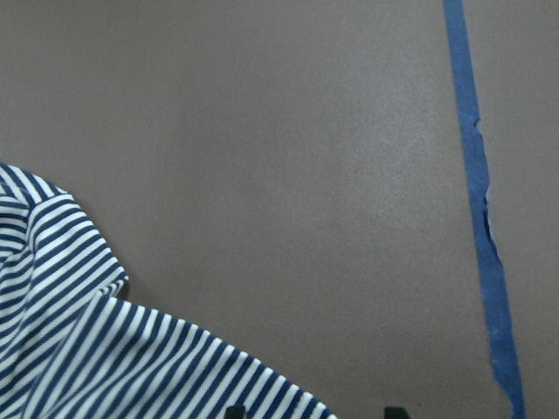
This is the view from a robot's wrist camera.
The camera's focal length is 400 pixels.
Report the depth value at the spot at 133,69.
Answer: Around 23.7 centimetres
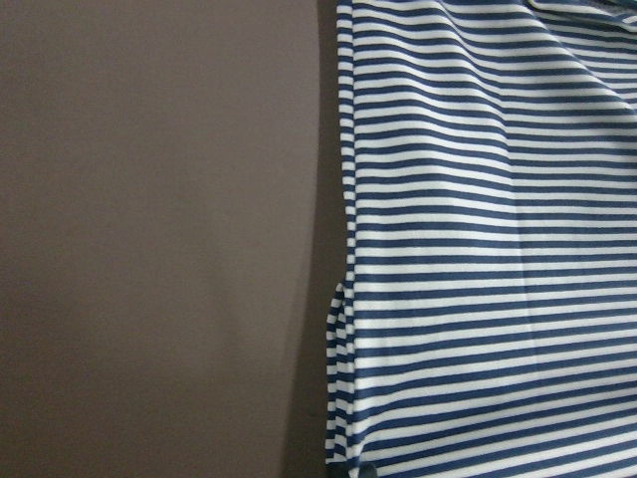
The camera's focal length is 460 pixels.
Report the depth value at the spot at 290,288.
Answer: Around 18.3 centimetres
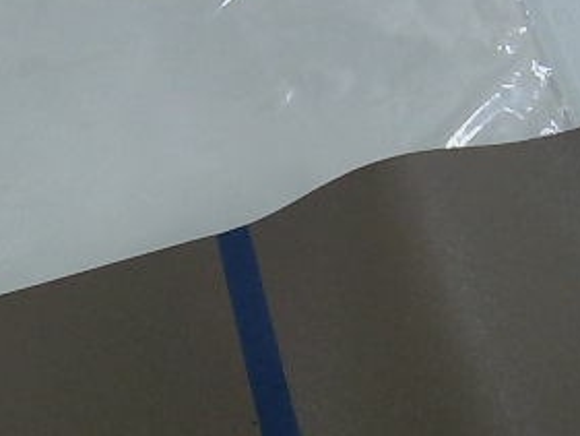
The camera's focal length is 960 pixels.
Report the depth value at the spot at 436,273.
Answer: Around 26.9 centimetres
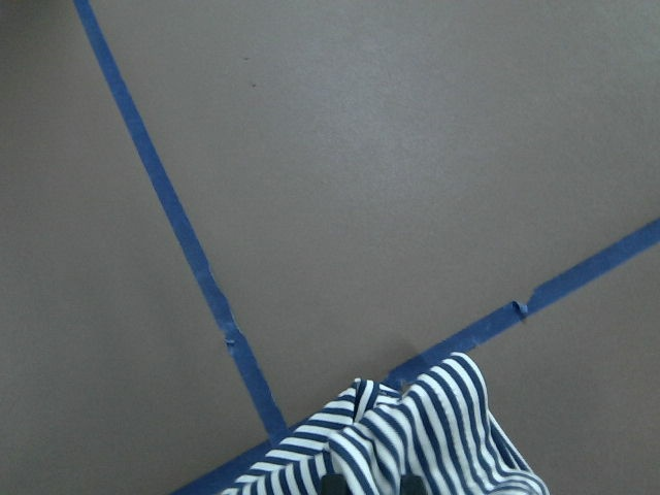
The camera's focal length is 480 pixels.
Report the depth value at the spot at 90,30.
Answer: Around 31.8 centimetres
